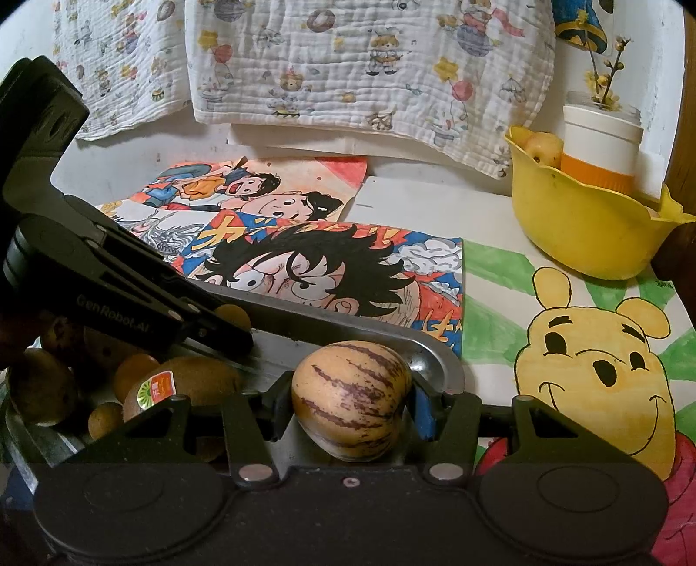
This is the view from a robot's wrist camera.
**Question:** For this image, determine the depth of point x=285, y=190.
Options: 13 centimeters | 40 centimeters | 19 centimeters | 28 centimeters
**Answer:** 40 centimeters

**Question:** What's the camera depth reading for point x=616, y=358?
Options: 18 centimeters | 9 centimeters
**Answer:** 18 centimeters

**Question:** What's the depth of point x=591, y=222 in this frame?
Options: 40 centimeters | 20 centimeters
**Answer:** 20 centimeters

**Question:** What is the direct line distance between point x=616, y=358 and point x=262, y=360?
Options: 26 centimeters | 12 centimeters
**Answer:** 26 centimeters

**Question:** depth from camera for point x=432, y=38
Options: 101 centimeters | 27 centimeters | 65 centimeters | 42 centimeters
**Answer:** 27 centimeters

